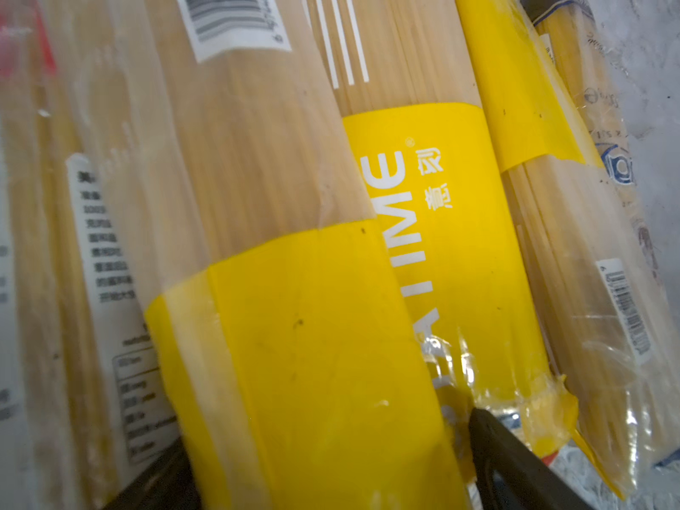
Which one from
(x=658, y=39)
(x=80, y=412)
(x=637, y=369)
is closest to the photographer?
(x=80, y=412)

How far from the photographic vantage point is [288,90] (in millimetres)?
78

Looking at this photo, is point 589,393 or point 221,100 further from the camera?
point 589,393

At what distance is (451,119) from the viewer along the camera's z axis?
0.109 meters

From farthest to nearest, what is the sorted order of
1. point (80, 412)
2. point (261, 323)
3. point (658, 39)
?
point (658, 39) > point (80, 412) > point (261, 323)

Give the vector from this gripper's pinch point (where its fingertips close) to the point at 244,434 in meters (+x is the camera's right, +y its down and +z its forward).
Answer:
(-0.020, -0.023, -0.038)

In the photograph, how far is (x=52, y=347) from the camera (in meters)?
0.082

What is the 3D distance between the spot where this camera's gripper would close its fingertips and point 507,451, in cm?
4.7

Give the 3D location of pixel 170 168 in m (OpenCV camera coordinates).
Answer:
(-0.039, -0.018, 0.067)

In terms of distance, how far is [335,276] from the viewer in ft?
0.206

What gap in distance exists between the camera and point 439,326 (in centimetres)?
9.1

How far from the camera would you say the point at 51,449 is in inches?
3.01

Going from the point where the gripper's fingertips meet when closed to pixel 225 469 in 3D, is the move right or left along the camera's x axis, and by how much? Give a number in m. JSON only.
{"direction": "left", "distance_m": 0.024}

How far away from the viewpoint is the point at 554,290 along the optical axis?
0.113m

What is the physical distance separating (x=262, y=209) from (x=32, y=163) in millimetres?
83

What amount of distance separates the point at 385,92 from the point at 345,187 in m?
0.051

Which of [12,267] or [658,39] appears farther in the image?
[658,39]

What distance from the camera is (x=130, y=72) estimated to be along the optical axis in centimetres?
7.4

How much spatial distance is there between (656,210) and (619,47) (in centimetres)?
14.6

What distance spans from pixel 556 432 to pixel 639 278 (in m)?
0.078

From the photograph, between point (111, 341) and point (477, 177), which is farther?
point (477, 177)

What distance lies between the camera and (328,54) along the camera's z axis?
105mm

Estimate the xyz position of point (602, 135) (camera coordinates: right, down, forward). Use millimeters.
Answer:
(155, -66, 168)

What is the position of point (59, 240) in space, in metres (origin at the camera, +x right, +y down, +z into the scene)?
(-0.084, -0.004, 0.089)

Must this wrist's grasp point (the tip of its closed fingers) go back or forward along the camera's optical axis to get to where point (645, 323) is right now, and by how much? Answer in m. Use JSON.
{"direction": "forward", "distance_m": 0.020}

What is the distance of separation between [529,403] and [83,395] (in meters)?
0.138
